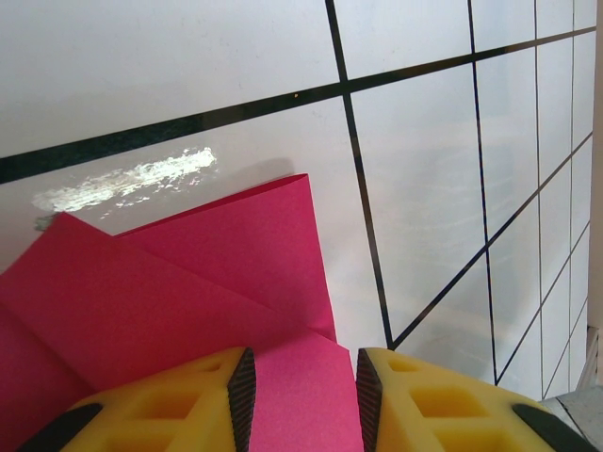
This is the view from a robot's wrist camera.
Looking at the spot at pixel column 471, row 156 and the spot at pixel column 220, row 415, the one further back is the spot at pixel column 471, row 156.
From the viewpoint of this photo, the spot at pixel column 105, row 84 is 2.8 in away.
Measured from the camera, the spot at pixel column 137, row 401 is 2.6 in away.
